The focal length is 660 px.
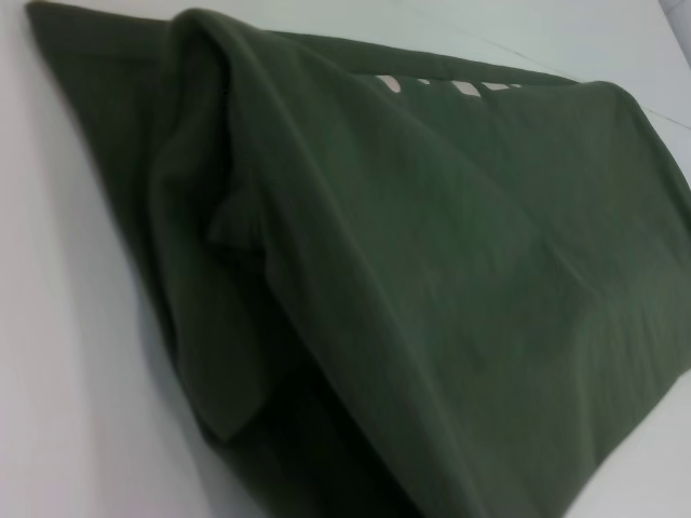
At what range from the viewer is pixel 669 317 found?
0.472 m

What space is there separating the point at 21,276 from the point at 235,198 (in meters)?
0.073

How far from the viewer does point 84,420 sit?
192 millimetres

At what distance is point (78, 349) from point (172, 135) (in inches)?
3.37

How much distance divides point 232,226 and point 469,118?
0.226 meters

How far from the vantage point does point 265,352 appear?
23.2 centimetres

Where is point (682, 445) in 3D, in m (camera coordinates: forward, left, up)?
(0.421, -0.218, -0.116)

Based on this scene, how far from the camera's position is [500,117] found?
0.435 metres

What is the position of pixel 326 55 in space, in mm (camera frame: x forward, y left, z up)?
(338, 6, 106)

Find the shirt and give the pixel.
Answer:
[432,303]

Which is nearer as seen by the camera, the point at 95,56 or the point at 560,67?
the point at 95,56

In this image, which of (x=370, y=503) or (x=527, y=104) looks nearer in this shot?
(x=370, y=503)

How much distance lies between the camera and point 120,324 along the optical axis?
21.0 centimetres

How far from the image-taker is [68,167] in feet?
0.723

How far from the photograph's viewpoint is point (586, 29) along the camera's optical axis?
631 mm

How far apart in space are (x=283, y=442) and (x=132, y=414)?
5.2 cm

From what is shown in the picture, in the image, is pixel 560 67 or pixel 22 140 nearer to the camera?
pixel 22 140

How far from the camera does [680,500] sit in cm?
39.3
